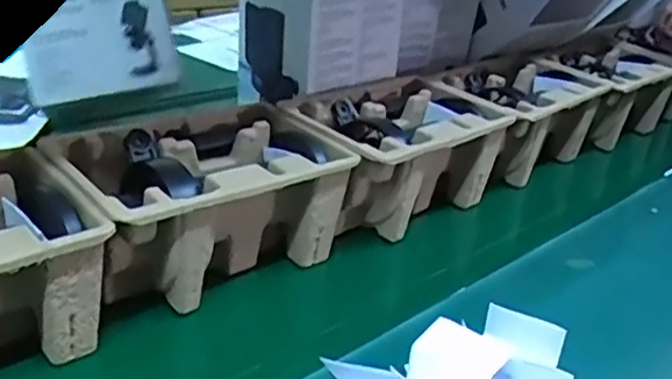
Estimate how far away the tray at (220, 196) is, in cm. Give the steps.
Edges: (41, 142), (359, 160)
Physical size ≈ 27.1 cm
Size in pixels = √((359 - 41)² + (160 - 142)²) = 319 px
Focal length ≈ 680 px
Depth = focal length · physical size / size in pixels = 680 · 27.1 / 319 = 57.8 cm
